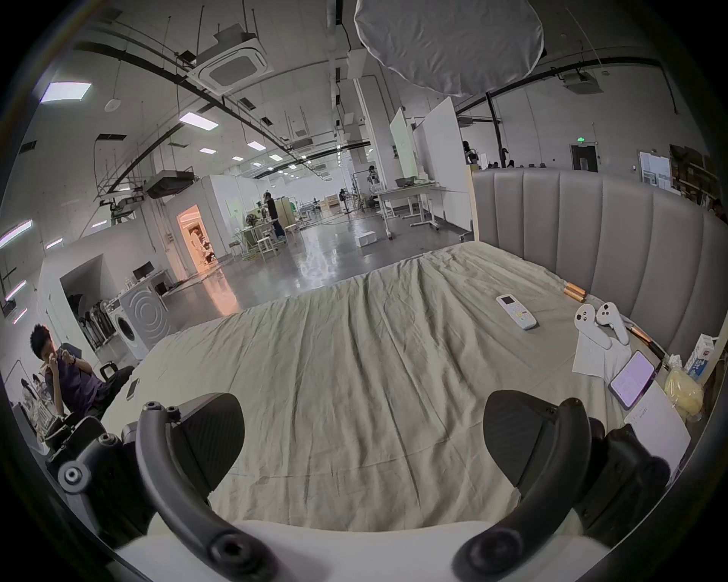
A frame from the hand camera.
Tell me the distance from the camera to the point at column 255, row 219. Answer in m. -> 5.65 m
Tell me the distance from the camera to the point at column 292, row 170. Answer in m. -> 6.10 m
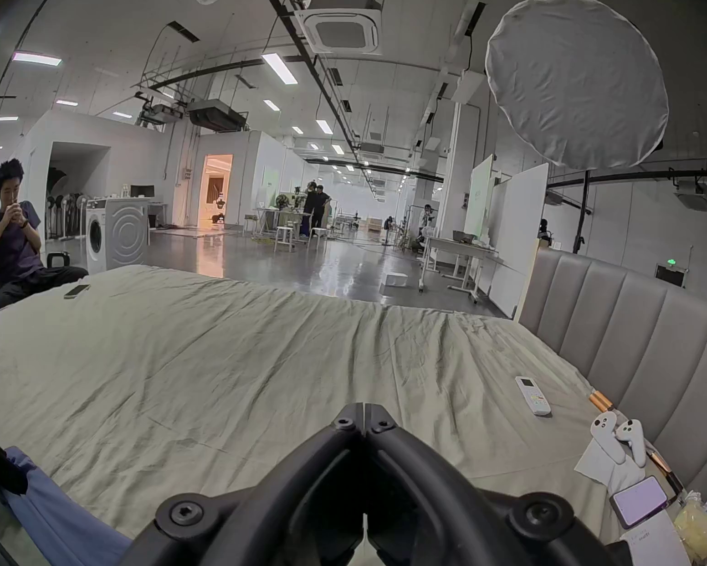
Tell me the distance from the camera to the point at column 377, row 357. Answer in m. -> 0.60 m
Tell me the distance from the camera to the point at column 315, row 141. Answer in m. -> 7.21 m
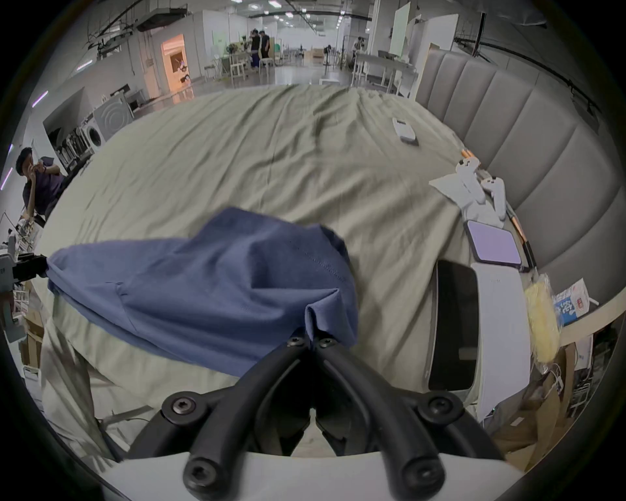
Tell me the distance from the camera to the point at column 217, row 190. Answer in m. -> 0.25 m
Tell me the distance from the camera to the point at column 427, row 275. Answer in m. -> 0.19 m
